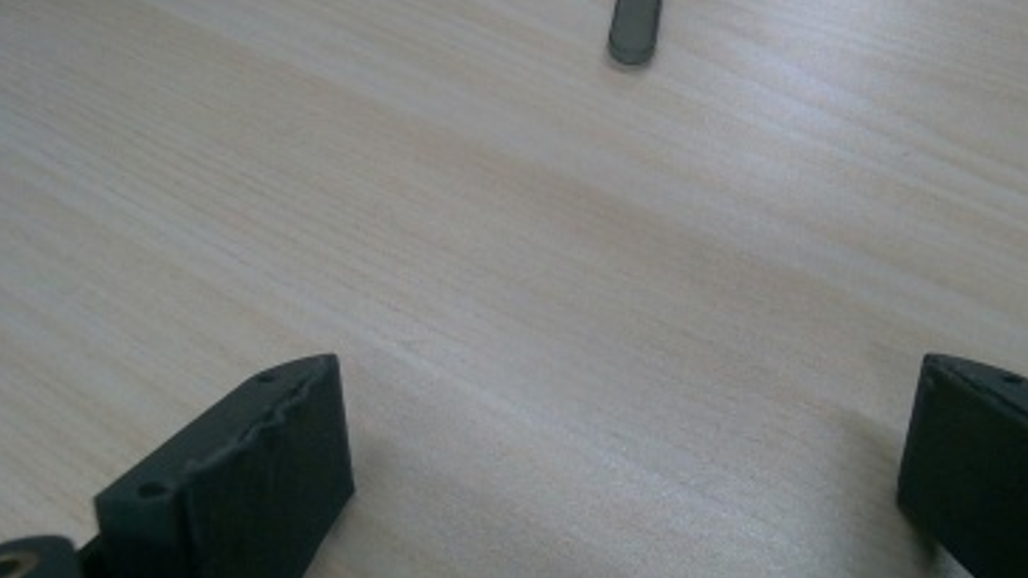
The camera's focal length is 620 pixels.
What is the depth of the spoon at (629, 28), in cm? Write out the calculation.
True span ≈ 1.1 cm
Endpoints: (610, 25), (655, 32)
Span in pixels = √((655 - 610)² + (32 - 25)²) = 46 px
Distance from the camera = focal length · true span / span in pixels = 620 · 1.1 / 46 = 14.8 cm
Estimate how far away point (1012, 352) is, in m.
0.11
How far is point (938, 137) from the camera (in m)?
0.14
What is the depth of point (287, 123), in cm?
13.8
